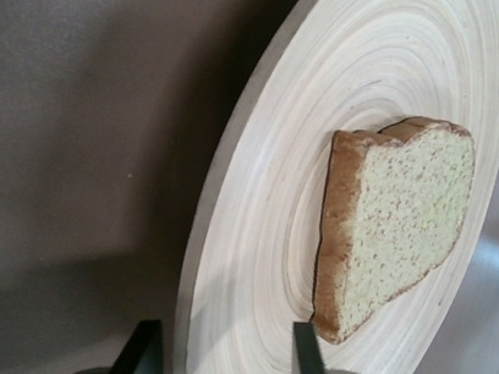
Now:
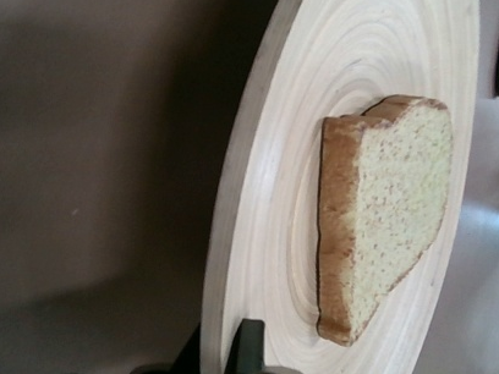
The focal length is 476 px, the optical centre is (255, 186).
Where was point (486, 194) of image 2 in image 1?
[494, 229]
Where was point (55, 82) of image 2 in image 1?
[125, 57]
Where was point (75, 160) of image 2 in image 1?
[131, 130]
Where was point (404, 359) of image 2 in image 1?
[397, 372]
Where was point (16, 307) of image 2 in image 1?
[61, 255]
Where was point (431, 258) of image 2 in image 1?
[441, 277]
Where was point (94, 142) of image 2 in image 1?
[150, 116]
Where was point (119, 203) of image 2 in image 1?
[162, 176]
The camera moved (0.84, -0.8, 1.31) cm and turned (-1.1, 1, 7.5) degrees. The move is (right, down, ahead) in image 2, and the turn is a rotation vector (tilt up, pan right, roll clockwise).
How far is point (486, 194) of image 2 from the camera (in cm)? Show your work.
In image 1: (494, 229)
Lens distortion: small
Corrected for the turn = (494, 229) rotated by (1.1, -1, -7.5) degrees = (486, 189)
Shift in y = 189 − 194 = -5 px, too small to triangulate
Depth by eye ≈ 64.4 cm
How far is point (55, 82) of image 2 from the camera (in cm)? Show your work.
In image 1: (125, 57)
Lens distortion: small
Corrected for the turn = (125, 57) rotated by (1.1, -1, -7.5) degrees = (99, 65)
Shift in x = 99 − 55 = 44 px
Pixels from centre = 99 − 255 = -156 px
Depth = (focal length × move right − pixels from centre × move ahead) / shift = (476 × 0.84 − (-156) × 1.31) / 44 = (399.84 − (-204.36)) / 44 = 604.2 / 44 = 13.7 cm
